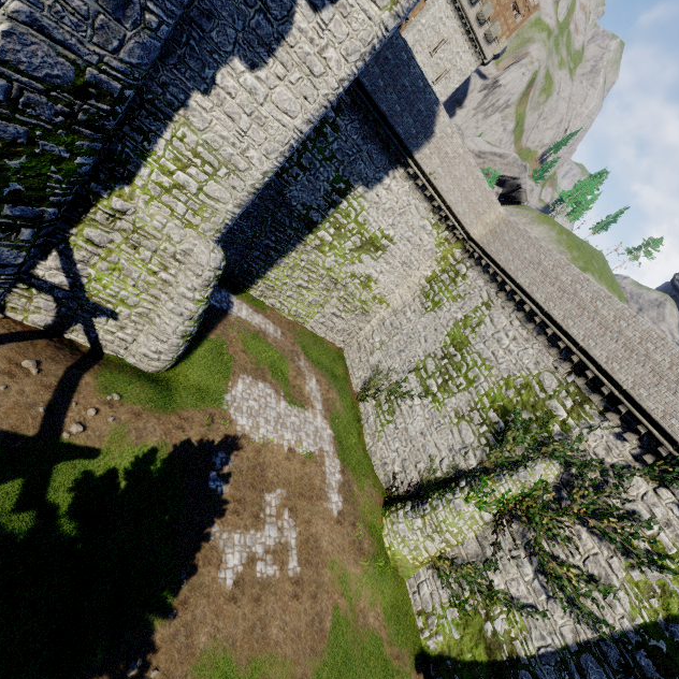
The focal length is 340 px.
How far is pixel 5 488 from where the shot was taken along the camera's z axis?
29.3 feet

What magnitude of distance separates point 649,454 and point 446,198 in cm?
1699

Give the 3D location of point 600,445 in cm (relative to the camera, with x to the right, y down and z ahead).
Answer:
(1133, 460, 1497)

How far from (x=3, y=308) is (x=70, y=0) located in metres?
9.62

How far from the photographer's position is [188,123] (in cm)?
1030

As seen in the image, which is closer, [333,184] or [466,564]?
[466,564]

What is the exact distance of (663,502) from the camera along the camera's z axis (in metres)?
13.0

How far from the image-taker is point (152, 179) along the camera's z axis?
11138mm

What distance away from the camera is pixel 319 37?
9.57m

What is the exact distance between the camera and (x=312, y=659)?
12531 mm

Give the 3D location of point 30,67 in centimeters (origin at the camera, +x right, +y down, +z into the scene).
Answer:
(-619, -546, 688)

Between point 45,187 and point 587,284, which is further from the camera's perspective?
point 587,284

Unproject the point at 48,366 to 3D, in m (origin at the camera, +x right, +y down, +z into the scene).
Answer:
(-9.49, 0.89, 11.23)

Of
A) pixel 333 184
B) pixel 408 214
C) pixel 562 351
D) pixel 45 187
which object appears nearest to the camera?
pixel 45 187

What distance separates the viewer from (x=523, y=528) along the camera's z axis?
15.2 meters

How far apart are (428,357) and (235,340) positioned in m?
12.5

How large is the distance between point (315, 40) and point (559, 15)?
4148 inches

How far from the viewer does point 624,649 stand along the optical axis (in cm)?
1208

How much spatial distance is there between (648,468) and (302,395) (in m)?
16.1

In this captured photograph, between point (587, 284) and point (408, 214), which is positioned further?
point (408, 214)

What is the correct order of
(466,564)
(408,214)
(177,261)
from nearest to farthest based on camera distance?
(177,261), (466,564), (408,214)

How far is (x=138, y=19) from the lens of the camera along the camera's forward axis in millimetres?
7375

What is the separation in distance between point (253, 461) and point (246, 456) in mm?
413
